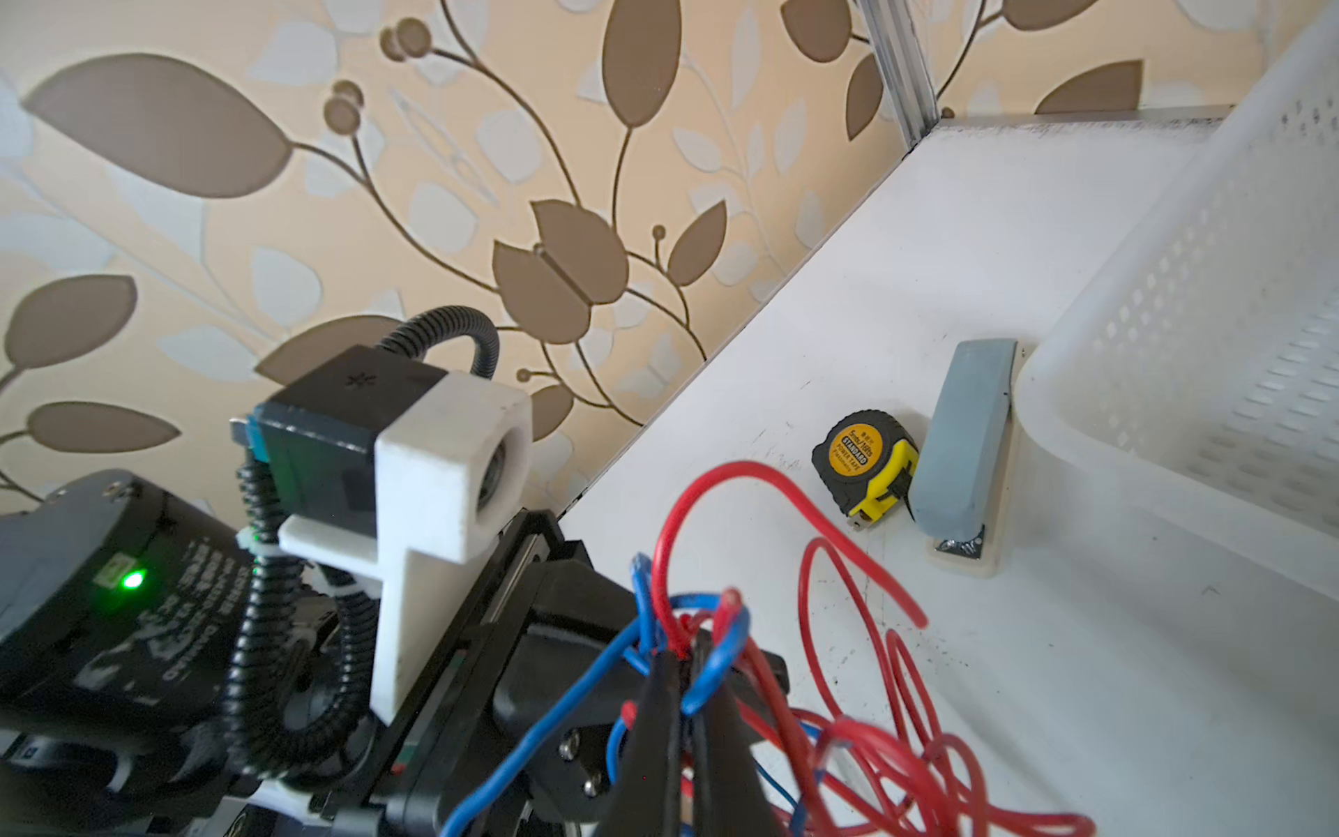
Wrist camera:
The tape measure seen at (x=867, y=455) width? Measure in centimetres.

6.5

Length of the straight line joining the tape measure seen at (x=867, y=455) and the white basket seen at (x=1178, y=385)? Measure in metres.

0.167

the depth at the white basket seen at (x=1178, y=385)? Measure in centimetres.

25.5

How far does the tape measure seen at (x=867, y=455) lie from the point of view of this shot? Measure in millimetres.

340

